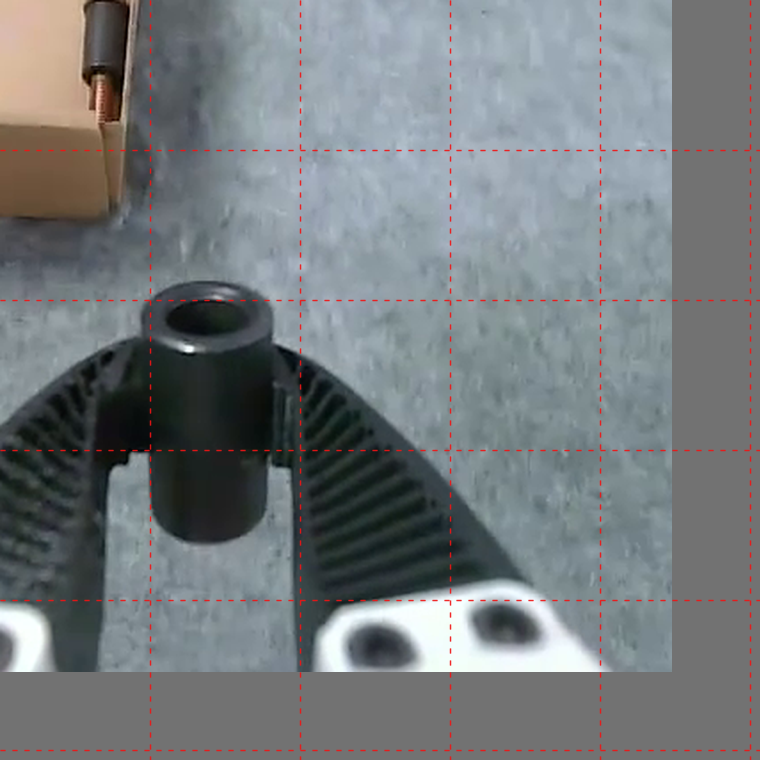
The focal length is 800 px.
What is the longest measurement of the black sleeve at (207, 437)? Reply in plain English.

Measured along its longest side, the black sleeve at (207, 437) is about 4.3 cm.

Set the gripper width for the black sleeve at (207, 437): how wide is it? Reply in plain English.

The black sleeve at (207, 437) is roughly 1.9 cm across.

